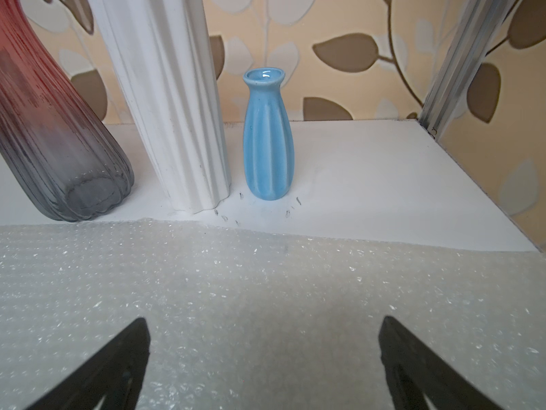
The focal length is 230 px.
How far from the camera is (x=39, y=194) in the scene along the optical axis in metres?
0.224

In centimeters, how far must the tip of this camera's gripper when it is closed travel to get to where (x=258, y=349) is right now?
9.5

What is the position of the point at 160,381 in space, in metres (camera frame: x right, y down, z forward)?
(-0.080, 0.115, 0.159)

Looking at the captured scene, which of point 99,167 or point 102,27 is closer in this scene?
point 102,27

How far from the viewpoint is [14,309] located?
7.40 inches

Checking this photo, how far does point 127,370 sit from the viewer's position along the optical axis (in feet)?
0.264

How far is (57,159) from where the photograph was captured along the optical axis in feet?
0.708

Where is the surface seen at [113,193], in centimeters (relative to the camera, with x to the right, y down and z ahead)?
(-19.2, -1.3, 26.4)

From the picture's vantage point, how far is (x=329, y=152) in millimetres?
373

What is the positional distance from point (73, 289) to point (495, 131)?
559mm

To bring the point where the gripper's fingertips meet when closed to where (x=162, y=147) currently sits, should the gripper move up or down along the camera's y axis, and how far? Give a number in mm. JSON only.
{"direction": "up", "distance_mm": 101}

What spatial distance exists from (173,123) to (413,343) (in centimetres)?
21.2

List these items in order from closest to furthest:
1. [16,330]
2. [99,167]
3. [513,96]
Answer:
[16,330] < [99,167] < [513,96]

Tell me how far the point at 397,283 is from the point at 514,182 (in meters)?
0.250

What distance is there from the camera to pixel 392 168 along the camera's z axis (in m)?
0.341

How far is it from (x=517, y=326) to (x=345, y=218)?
5.99 inches

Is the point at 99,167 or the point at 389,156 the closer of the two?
the point at 99,167

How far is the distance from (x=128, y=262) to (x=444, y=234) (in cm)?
33.0

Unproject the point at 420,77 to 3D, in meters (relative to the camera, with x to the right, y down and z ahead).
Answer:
(0.259, -0.211, 0.419)

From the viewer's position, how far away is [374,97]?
440 millimetres

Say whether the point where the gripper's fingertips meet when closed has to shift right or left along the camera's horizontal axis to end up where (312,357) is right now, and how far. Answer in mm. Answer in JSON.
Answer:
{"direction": "right", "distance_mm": 33}

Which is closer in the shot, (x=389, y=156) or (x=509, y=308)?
(x=509, y=308)

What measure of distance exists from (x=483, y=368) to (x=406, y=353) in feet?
0.484

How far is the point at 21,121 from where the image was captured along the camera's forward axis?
0.192 m

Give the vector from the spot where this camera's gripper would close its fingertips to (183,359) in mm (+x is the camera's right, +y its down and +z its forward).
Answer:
(-62, 57, 72)

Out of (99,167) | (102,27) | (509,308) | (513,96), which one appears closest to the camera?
(102,27)

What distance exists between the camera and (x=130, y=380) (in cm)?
8.2
